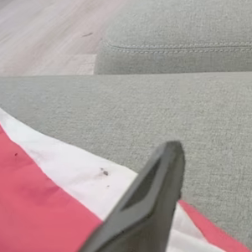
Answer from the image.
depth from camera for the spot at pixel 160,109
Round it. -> around 13 inches
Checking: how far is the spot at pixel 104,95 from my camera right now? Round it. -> around 15 inches
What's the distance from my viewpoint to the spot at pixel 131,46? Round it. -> around 22 inches
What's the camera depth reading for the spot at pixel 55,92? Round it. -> around 16 inches
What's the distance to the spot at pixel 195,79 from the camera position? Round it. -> around 15 inches
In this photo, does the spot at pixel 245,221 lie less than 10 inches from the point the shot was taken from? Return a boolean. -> true
